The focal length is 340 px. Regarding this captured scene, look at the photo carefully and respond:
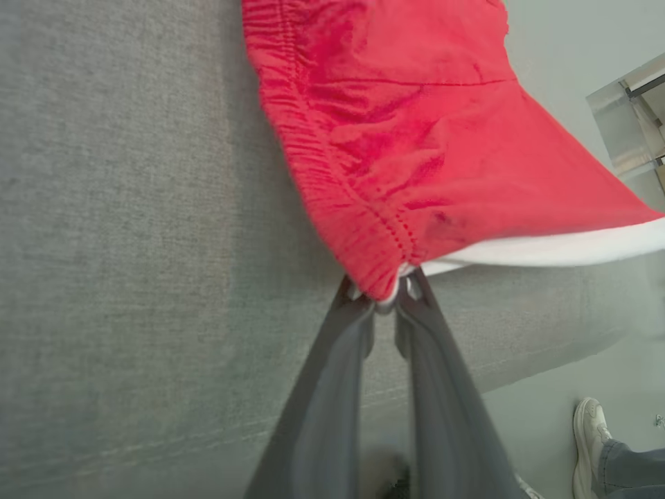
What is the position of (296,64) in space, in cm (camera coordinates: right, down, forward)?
(-1.6, -8.3, 15.1)

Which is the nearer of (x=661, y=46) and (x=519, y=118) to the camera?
(x=519, y=118)

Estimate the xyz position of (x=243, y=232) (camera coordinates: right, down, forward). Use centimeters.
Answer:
(-3.4, -0.7, 13.7)

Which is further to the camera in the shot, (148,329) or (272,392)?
(272,392)

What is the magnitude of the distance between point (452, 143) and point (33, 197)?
0.607ft

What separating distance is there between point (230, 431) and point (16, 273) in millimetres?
85

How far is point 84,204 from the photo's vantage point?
0.369ft

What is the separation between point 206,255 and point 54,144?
56mm

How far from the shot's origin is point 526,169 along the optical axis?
0.217m

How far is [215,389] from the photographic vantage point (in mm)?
129

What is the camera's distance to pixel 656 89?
10.901 feet

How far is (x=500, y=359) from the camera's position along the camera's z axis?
0.226 metres

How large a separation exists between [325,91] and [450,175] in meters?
0.079

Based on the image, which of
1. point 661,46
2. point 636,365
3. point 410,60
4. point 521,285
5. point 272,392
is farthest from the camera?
point 636,365

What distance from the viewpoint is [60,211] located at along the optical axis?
109mm

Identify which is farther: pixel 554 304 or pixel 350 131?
pixel 554 304

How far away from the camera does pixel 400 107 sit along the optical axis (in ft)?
0.570

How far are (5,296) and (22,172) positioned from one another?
0.036m

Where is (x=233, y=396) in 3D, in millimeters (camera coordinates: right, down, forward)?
(-36, 55, 132)

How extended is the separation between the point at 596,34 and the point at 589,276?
93.5cm

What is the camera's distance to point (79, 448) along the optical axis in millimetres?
109

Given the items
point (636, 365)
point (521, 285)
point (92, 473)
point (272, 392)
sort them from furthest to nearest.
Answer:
point (636, 365)
point (521, 285)
point (272, 392)
point (92, 473)

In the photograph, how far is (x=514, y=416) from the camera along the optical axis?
2.334ft
